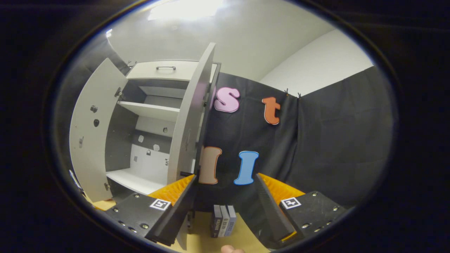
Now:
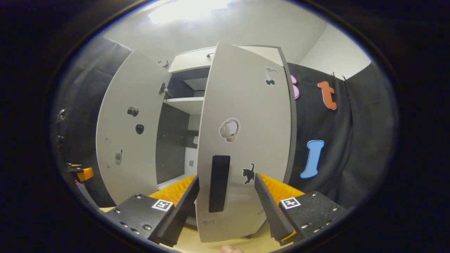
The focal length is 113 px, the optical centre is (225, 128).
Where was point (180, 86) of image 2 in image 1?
[134, 91]
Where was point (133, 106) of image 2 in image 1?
[95, 104]
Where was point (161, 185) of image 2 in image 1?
[109, 173]
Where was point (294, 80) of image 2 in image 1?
[236, 94]
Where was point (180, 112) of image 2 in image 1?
[130, 113]
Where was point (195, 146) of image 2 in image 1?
[140, 144]
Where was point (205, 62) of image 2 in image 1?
[155, 74]
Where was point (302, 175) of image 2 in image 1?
[236, 181]
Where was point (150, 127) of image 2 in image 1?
[104, 123]
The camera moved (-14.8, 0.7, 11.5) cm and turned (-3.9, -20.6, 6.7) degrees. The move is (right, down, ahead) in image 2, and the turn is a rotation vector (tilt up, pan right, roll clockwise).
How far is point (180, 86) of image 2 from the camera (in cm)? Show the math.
Match in image 1: (134, 91)
Lens distortion: too large to triangulate
Estimated depth ≈ 51.8 cm
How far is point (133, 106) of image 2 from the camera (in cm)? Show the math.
Match in image 1: (95, 104)
Lens distortion: too large to triangulate
Estimated depth ≈ 25.8 cm
